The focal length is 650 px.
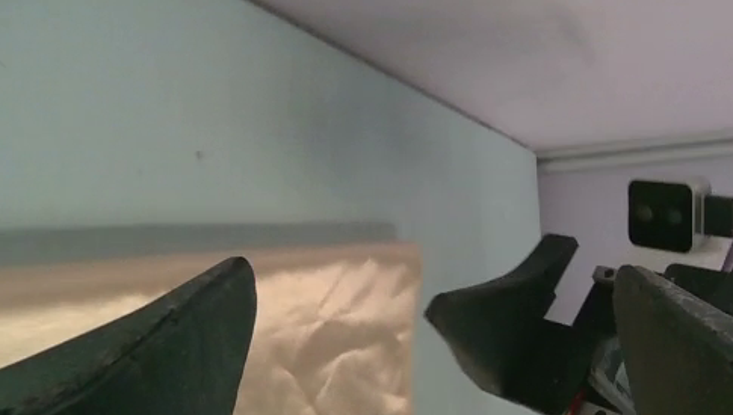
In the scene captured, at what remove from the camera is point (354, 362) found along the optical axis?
1.329 feet

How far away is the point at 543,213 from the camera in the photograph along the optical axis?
0.874 metres

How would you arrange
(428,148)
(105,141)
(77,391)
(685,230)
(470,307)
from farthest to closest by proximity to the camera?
(428,148) → (685,230) → (470,307) → (105,141) → (77,391)

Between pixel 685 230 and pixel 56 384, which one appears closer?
pixel 56 384

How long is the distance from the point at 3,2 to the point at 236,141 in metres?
0.119

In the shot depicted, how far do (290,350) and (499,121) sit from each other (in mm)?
394

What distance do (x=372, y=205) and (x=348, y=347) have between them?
9.7cm

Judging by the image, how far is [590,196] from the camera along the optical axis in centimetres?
84.5

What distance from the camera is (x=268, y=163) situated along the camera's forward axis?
35.0 cm

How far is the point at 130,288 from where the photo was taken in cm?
26.2

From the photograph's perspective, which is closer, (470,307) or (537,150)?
(470,307)

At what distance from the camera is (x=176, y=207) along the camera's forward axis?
0.293m

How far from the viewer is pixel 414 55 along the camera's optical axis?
0.452m

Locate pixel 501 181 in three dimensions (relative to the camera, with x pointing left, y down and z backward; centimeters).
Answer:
(-14.5, -2.8, -68.4)

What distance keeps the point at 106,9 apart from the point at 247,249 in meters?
0.123

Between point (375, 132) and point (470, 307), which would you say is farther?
point (375, 132)

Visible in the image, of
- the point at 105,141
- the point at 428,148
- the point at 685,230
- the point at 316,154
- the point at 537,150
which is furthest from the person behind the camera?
the point at 537,150

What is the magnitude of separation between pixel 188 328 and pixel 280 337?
23.6cm

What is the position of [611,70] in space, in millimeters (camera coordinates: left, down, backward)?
(-195, -110, -498)

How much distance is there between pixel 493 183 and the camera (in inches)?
26.16

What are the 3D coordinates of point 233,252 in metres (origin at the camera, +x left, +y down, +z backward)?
(0.061, 0.021, -0.313)

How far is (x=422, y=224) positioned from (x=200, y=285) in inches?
15.40

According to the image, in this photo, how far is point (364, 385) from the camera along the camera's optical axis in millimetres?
416
